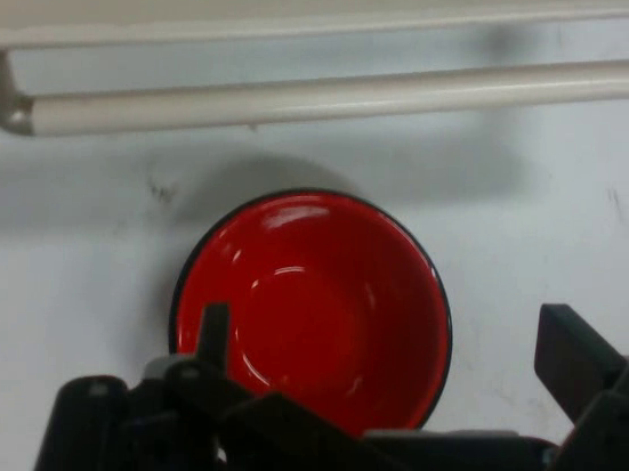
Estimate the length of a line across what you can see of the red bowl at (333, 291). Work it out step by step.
True span ≈ 16.0 cm
Edges: (197, 248), (450, 356)
Span in pixels = √((450 - 197)² + (356 - 248)²) = 275 px
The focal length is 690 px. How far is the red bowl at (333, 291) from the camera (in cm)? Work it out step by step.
Depth = focal length × true span / span in pixels = 690 × 16.0 / 275 = 40.1 cm
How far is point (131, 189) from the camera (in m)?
0.457
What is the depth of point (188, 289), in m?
0.397
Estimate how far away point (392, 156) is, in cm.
47.4
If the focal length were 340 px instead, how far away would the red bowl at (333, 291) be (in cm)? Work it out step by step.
Depth = focal length × true span / span in pixels = 340 × 16.0 / 275 = 19.8 cm
